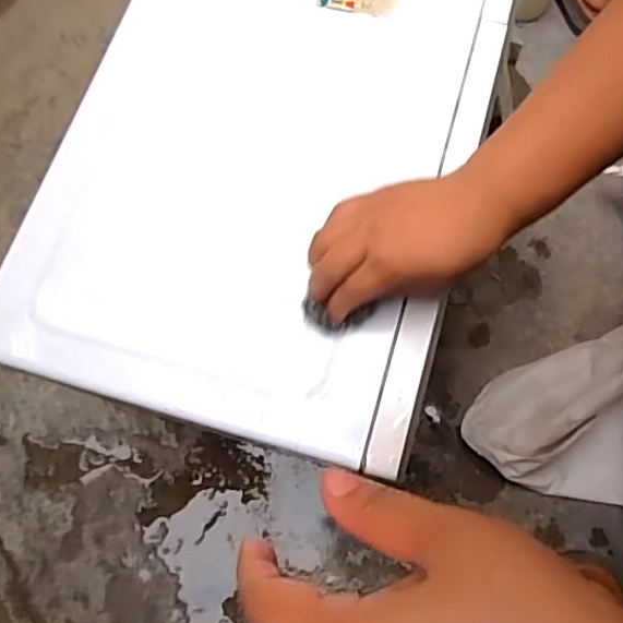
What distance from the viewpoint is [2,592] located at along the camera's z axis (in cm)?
67.9

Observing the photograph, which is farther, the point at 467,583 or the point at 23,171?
the point at 23,171

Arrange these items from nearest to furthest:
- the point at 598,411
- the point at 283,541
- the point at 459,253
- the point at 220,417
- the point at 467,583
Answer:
the point at 467,583
the point at 459,253
the point at 220,417
the point at 598,411
the point at 283,541

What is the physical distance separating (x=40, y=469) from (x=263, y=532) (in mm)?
246

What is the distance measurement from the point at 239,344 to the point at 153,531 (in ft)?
1.128

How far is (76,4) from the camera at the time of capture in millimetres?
864

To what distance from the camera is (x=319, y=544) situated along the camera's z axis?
67.4 centimetres

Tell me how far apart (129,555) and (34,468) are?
13.9 cm

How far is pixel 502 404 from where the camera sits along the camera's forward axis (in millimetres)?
650

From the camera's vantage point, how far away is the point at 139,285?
46.1 centimetres

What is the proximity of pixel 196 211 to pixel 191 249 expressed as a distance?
0.030m

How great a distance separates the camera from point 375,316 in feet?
1.422

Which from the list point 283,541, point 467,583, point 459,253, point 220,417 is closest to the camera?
point 467,583

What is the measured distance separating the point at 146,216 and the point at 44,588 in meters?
0.427

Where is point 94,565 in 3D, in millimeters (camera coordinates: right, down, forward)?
(-218, 255, 676)

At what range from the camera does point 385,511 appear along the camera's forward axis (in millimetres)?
212

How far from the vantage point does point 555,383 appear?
0.635m

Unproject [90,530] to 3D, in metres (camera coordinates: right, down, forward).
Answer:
(-0.227, 0.223, 0.686)

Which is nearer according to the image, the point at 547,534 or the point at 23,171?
the point at 547,534

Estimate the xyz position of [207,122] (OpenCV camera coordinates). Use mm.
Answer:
(-82, -151, 498)

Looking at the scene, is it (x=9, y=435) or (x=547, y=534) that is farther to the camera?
(x=9, y=435)

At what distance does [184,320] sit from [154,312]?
0.022 m

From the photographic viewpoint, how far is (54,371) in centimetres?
44.8
